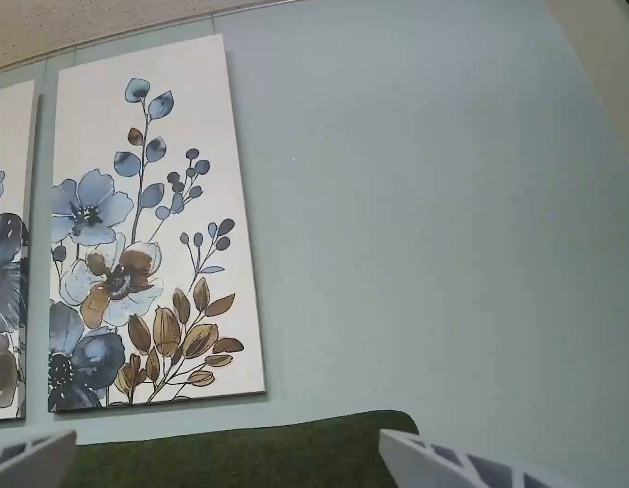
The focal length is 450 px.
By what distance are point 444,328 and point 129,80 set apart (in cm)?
127.8

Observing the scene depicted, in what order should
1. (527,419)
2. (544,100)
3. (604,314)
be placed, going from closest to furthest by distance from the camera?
1. (527,419)
2. (604,314)
3. (544,100)

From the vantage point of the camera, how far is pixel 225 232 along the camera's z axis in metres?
1.28

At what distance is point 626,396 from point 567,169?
676mm

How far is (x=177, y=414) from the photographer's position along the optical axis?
1.10 meters

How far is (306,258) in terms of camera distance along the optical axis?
128.6 centimetres

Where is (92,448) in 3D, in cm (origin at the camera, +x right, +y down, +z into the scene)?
(-42.4, 39.2, 76.3)

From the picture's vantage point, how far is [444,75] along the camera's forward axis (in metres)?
1.56

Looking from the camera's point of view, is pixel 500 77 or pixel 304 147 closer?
pixel 304 147

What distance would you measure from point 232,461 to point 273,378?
1.370ft

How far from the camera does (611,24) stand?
138.6 cm

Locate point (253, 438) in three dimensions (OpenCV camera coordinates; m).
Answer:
(-0.103, 0.351, 0.776)

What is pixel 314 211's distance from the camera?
53.02 inches

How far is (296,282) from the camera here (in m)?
1.26

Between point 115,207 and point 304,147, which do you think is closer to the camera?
point 115,207

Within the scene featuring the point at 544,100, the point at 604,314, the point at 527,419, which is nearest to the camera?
the point at 527,419

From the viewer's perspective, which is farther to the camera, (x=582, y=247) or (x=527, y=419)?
(x=582, y=247)

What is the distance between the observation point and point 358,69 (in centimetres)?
156.7

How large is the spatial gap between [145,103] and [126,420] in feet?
3.33

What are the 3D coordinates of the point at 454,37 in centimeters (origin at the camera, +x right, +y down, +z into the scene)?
(48.8, -71.3, 163.2)

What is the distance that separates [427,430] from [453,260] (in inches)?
18.35

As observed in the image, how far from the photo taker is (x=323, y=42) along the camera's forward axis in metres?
1.62

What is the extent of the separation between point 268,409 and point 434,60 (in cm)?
124.7
